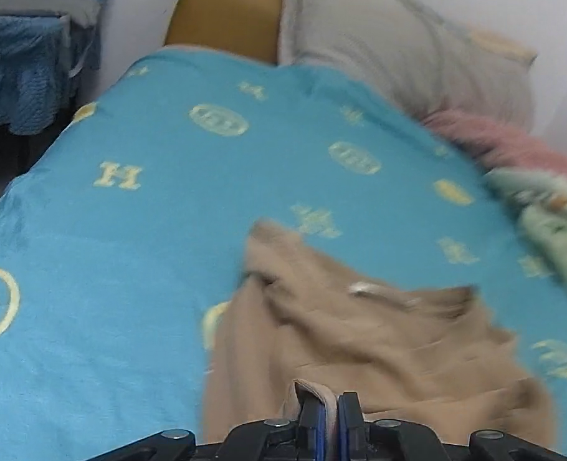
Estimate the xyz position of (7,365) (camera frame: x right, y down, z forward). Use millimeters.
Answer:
(-161, 71, 225)

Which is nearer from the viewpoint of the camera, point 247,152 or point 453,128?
point 247,152

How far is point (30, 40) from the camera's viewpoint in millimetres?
698

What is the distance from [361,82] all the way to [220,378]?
0.733 m

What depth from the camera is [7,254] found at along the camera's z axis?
297 mm

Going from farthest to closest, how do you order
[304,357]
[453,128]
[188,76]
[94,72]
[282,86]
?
[94,72] > [453,128] > [282,86] > [188,76] > [304,357]

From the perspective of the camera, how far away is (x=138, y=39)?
1.099m

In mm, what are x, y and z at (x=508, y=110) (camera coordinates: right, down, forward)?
(534, -306, 1011)

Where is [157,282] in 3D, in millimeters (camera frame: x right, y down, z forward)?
(-90, 35, 319)

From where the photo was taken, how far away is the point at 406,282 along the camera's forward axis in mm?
436

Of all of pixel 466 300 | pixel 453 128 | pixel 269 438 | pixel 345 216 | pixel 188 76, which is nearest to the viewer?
pixel 269 438

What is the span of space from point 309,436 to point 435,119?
3.159 ft

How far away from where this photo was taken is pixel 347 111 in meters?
0.821

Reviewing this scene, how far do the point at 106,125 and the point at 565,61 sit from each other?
1.256m

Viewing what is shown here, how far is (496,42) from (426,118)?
0.344 m

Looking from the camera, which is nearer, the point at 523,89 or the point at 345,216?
the point at 345,216

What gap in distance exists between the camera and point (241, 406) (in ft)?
0.767

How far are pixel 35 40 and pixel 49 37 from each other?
0.028 metres

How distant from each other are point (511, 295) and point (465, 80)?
0.621 metres

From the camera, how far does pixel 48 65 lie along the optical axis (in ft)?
2.491

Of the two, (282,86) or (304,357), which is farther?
(282,86)

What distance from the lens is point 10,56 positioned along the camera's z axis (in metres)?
0.704

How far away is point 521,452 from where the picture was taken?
0.259ft
